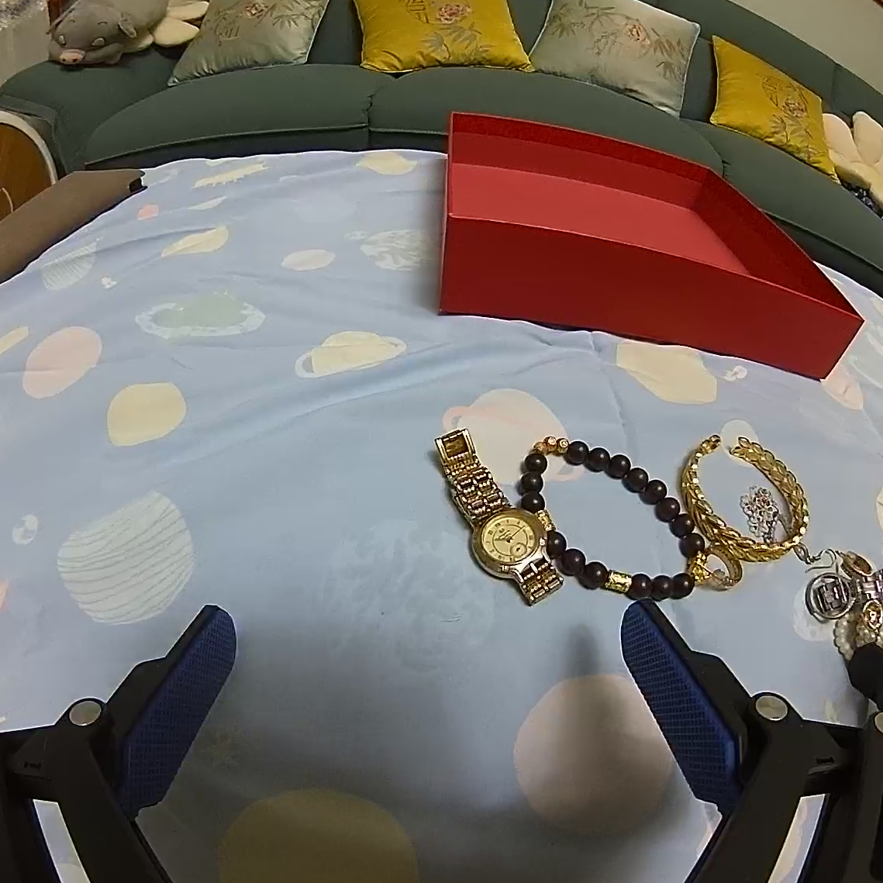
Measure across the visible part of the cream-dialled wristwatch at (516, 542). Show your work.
Real size ≈ 5.5 cm
Endpoints: (441, 464), (559, 587)
Size in the image = √((559 − 441)² + (587 − 464)²) = 170 px
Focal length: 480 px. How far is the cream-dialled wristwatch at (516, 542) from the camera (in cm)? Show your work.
Depth = focal length × real size / size in the image = 480 × 5.5 / 170 = 15.5 cm
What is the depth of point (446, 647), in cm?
12.7
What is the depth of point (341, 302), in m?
0.214
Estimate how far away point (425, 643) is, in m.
0.127
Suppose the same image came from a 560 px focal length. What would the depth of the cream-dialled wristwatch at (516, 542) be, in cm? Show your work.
Depth = focal length × real size / size in the image = 560 × 5.5 / 170 = 18.1 cm
